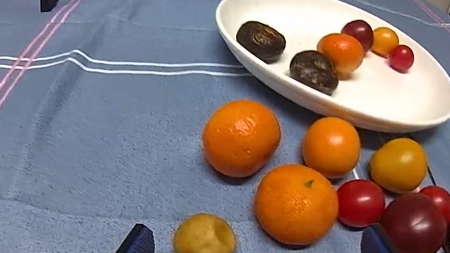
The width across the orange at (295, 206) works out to 4.2cm.
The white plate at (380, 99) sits 26.7cm from the camera.
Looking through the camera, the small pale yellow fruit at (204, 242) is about 12.9cm away.
